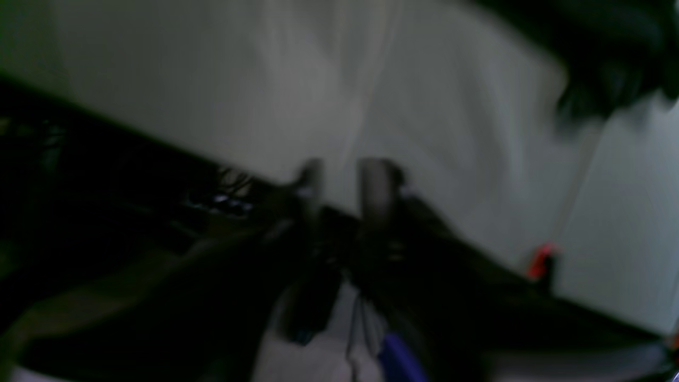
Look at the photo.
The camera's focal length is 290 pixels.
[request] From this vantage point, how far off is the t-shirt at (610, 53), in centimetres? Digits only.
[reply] 25.9
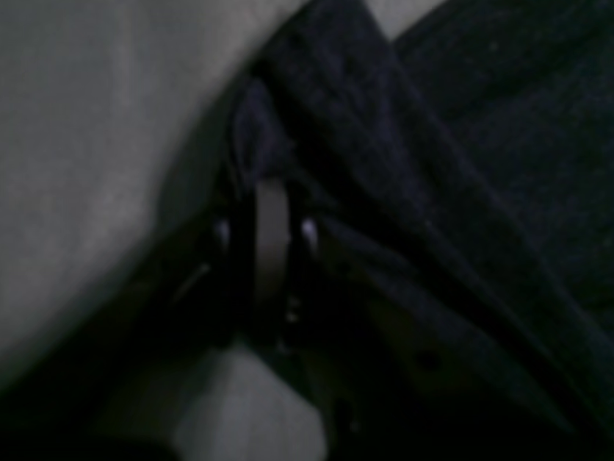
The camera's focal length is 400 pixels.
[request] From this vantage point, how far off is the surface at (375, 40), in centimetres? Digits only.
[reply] 13.1
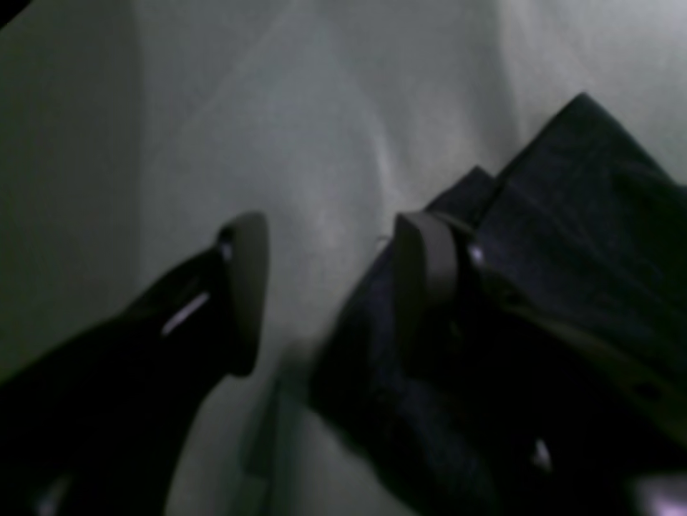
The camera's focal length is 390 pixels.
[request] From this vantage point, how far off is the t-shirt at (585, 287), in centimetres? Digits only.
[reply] 17.7
